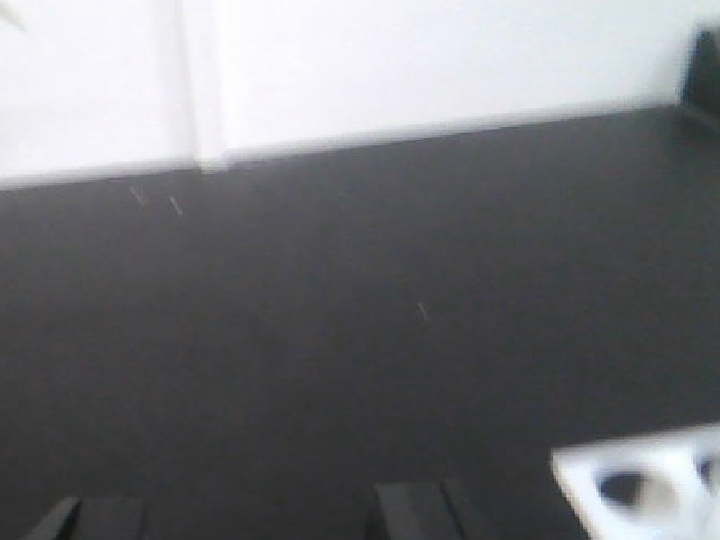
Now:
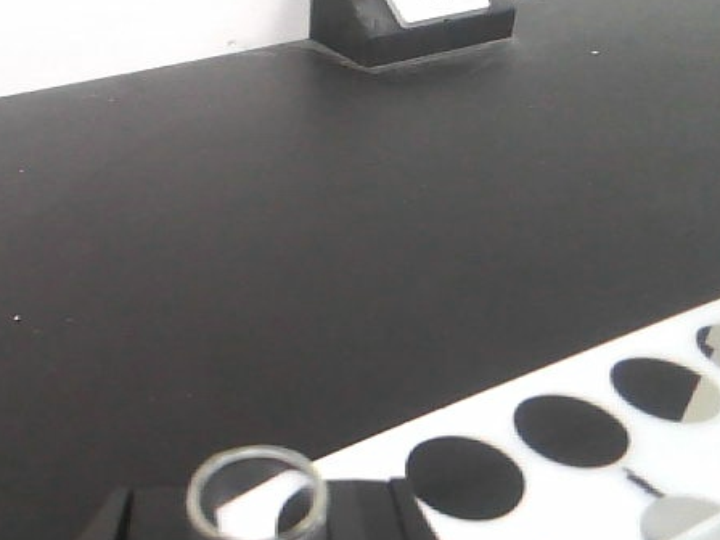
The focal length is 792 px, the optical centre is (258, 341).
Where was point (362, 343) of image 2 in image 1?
[714, 384]
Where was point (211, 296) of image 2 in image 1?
[581, 324]
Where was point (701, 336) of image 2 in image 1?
out of view
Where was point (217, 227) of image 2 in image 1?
[587, 267]
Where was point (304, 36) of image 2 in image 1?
[675, 98]
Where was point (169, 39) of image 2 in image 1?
[548, 94]
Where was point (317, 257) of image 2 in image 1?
[677, 306]
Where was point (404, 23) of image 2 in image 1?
out of view
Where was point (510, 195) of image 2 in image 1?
out of view
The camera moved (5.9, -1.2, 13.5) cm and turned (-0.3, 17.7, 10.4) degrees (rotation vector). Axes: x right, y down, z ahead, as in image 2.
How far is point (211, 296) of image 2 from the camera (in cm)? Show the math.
Match in image 1: (581, 324)
Lens distortion: small
With the camera's turn undone = (581, 324) rotated by (0.3, -17.7, -10.4) degrees = (313, 288)
Shift in x = 313 - 211 = 102 px
Pixels from centre = 313 - 258 = 55 px
Depth = (focal length × move right - pixels from centre × move ahead) / shift = (792 × 5.9 - 55 × 13.5) / 102 = (4672.8 - 742.5) / 102 = 3930.3 / 102 = 38.5 cm
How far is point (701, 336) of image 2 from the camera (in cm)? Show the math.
Match in image 1: out of view, so can't triangulate
Estimated depth ≈ 20.1 cm
